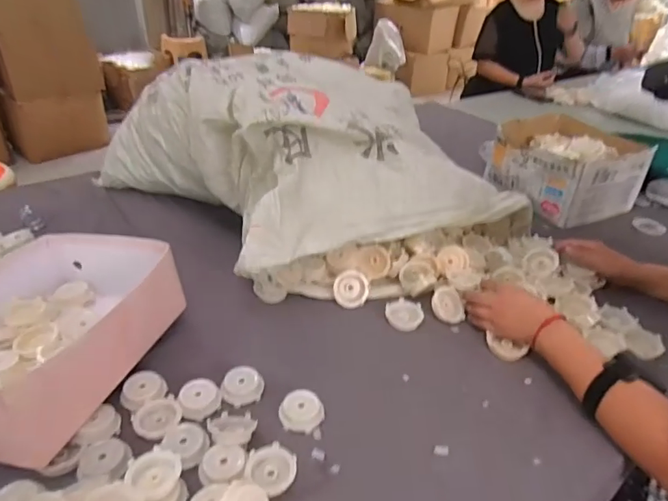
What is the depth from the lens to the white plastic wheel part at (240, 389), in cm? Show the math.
Opposite edges: (220, 386), (264, 386)
Actual size parallel to the image plane ~ 5.6 cm
Apparent size = 264 - 220 = 44 px
Focal length ~ 480 px
Depth = focal length * actual size / apparent size = 480 * 5.6 / 44 = 61.1 cm
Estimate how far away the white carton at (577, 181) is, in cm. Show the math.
Opposite edges: (492, 145), (637, 197)
Actual size parallel to the image plane ~ 36.1 cm
Apparent size = sqrt((637 - 492)**2 + (197 - 145)**2) = 154 px
Depth = focal length * actual size / apparent size = 480 * 36.1 / 154 = 112.5 cm
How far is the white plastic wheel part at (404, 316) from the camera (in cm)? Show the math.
Opposite edges: (385, 314), (424, 314)
Actual size parallel to the image plane ~ 6.1 cm
Apparent size = 424 - 385 = 39 px
Depth = focal length * actual size / apparent size = 480 * 6.1 / 39 = 75.1 cm
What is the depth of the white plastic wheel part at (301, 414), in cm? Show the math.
Opposite edges: (278, 411), (324, 411)
Actual size parallel to the image plane ~ 5.6 cm
Apparent size = 324 - 278 = 46 px
Depth = focal length * actual size / apparent size = 480 * 5.6 / 46 = 58.4 cm
